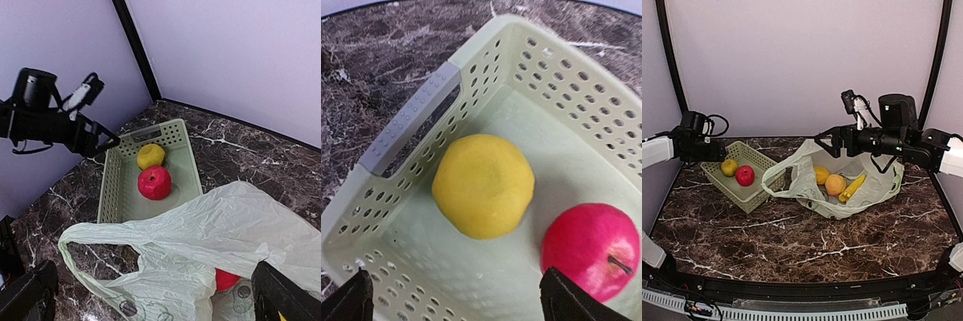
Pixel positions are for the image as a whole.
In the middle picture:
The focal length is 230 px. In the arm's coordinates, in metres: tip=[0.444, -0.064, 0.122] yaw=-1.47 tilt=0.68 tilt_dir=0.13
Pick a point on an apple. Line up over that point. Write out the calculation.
Apple: pixel (589, 251)
Going straight down, the gripper lands at: (459, 254)
Error right in the image: about 0.081 m
Error up in the image: about 0.004 m
Image right, in the arm's axes = (cos(yaw), sin(yaw)) = (cos(-1.47), sin(-1.47)) = (0.101, -0.995)
Image up, in the arm's axes = (-sin(yaw), cos(yaw)) = (0.995, 0.101)
Move = error right * image right + error up * image up = 0.081 * (0.101, -0.995) + 0.004 * (0.995, 0.101) = (0.012, -0.080) m
Goal = tip + move = (0.444, -0.064) + (0.012, -0.080) = (0.456, -0.144) m
Distance to move = sqrt(0.012^2 + (-0.080)^2) = 0.081 m
Already lined up (within 0.02 m)? 0.081 >= 0.02, so no
